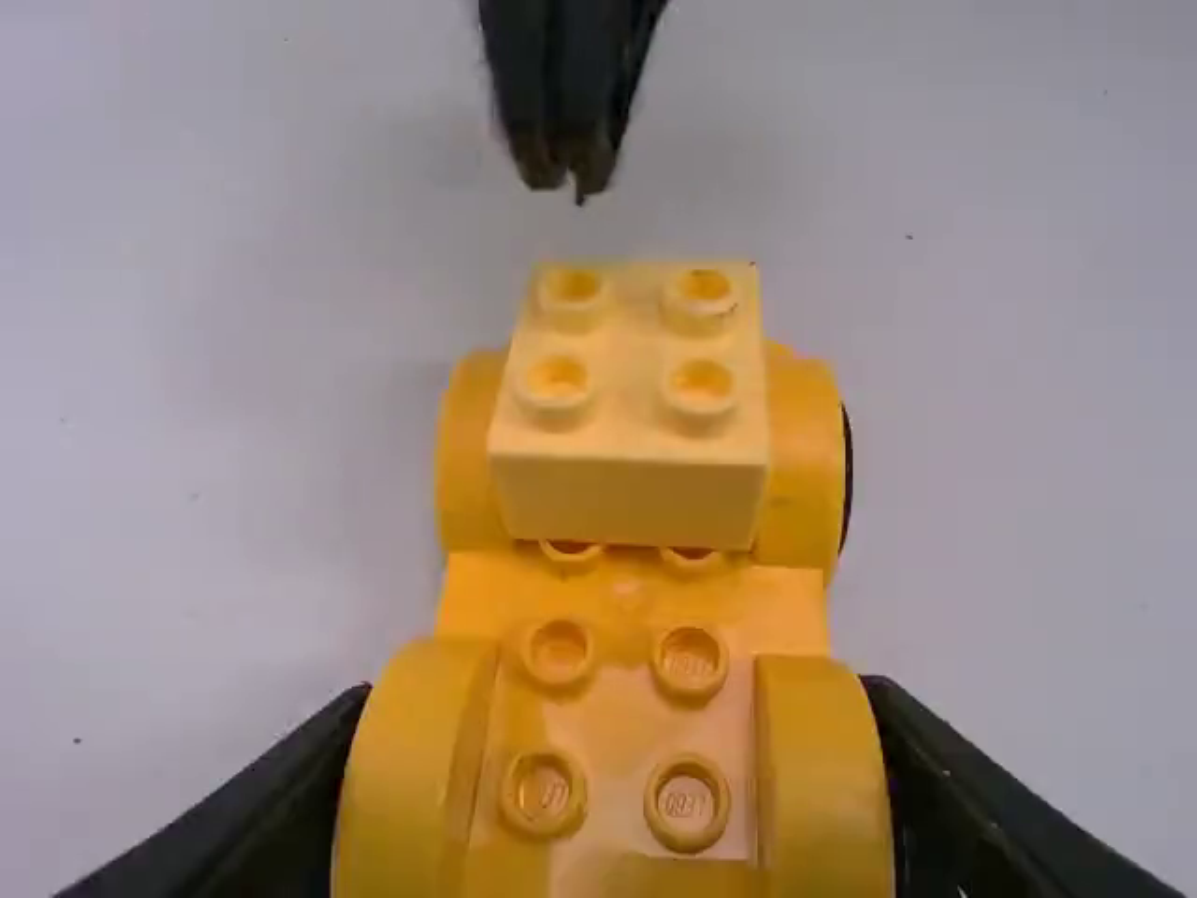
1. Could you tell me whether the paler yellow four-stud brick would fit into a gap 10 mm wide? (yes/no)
no
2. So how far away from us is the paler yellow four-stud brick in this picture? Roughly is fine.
85 mm
